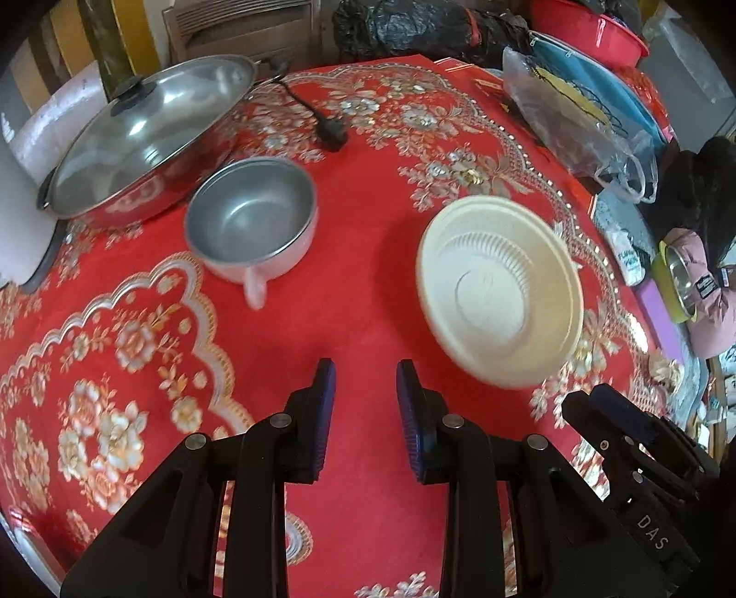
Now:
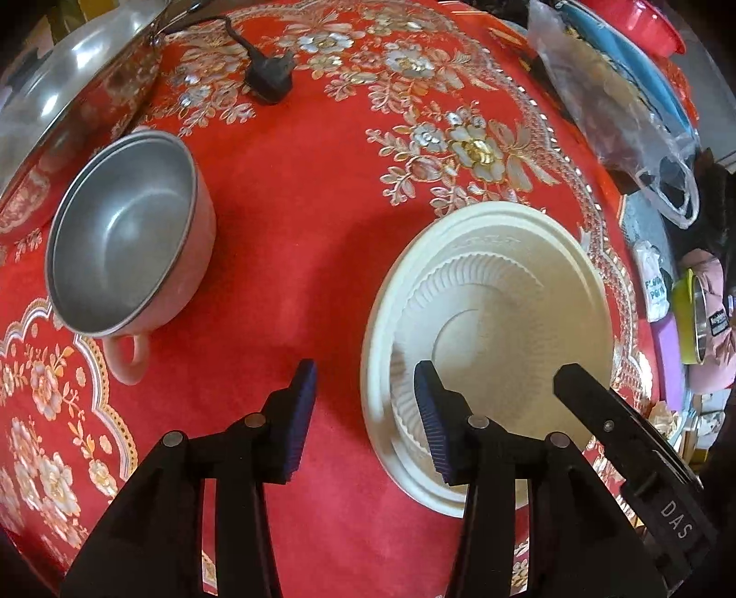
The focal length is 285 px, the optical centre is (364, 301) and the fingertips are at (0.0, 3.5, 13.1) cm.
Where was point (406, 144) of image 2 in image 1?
[424, 175]
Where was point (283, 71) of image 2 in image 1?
[341, 129]
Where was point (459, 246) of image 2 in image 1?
[462, 225]
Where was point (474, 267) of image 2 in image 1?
[475, 242]
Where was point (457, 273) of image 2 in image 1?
[464, 246]
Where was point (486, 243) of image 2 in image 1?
[480, 224]
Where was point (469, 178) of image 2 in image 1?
[467, 193]
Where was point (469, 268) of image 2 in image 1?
[472, 243]
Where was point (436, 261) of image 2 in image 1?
[447, 237]
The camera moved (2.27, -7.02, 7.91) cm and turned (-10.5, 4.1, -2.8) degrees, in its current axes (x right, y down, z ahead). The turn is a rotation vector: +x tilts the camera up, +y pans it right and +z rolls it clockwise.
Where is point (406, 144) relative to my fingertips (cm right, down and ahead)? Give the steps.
In image 1: (424, 175)
Lens distortion: significant, but it mostly cancels in the depth
With the camera's turn undone = (424, 175) rotated by (10.5, -4.1, 2.8) degrees = (416, 112)
Shift in y = 112 − 144 = -32 px
Pixels from centre = 112 − 301 = -189 px
Depth = (focal length × move down − pixels from centre × move ahead) / shift = (285 × (-7.02) − (-189) × 7.91) / (-32) = (-2000.7 − (-1494.99)) / (-32) = -505.71 / (-32) = 15.8 cm
Right of the camera ≈ 2.6 cm
Down from the camera ≈ -9.8 cm
Offset = (right, down, depth) − fingertips = (2.6, -9.8, 15.8) − (0.0, 3.5, 13.1) = (2.6, -13.3, 2.7) cm
Between the fingers? no
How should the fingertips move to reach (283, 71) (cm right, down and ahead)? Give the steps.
In image 1: (341, 129)
Lens distortion: too large to triangulate
Estimated depth ≈ 13.7 cm
Right of the camera ≈ -5.4 cm
Down from the camera ≈ -15.2 cm
Offset = (right, down, depth) − fingertips = (-5.4, -15.2, 13.7) − (0.0, 3.5, 13.1) = (-5.4, -18.7, 0.6) cm
Between the fingers? no
